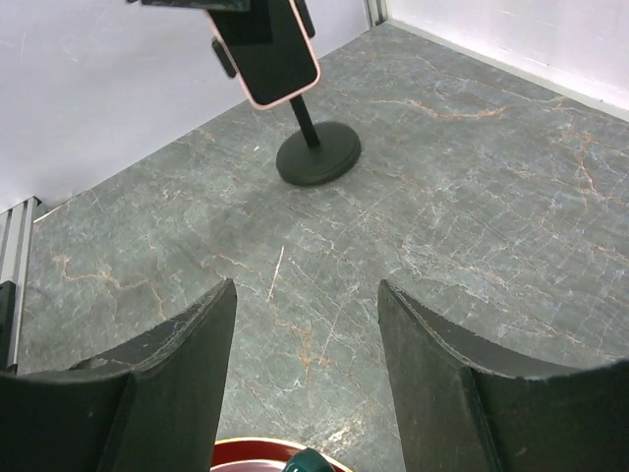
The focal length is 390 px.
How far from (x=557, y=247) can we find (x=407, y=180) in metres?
0.165

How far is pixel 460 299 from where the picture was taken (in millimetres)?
329

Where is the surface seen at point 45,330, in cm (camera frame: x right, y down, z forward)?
(-32.3, 11.4, 46.0)

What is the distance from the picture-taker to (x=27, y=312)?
0.493 metres

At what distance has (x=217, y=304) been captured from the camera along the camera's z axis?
12.0 centimetres

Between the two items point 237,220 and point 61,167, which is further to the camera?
point 61,167

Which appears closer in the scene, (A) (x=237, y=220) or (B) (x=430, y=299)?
(B) (x=430, y=299)

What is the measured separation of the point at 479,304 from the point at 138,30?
63.2 centimetres

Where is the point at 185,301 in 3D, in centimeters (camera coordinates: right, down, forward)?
(-14.0, 7.1, 42.2)

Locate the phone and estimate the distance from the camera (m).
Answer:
(267,50), 0.354 m

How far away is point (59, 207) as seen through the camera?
633 mm

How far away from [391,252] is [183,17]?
527 millimetres

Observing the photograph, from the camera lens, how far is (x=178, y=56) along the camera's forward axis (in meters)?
0.650

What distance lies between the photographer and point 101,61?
60.6 cm

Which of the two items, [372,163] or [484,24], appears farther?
[484,24]

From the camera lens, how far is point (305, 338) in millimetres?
351

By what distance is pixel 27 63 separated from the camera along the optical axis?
56.8 cm

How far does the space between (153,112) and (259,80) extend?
40.6cm

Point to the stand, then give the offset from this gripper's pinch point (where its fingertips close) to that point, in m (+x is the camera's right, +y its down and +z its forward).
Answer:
[316, 151], offset (0.007, -0.129, 0.340)
